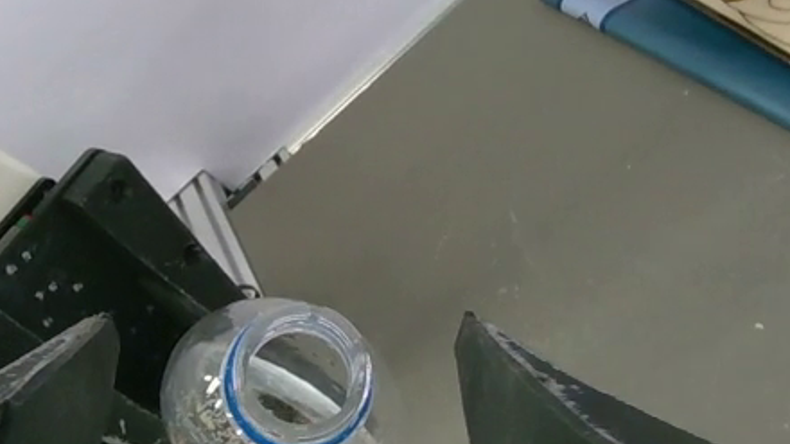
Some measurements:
I want to know how far the bottle near (279, 401) is from the camera. I need it in cm. Write numbers in words.
fifteen centimetres
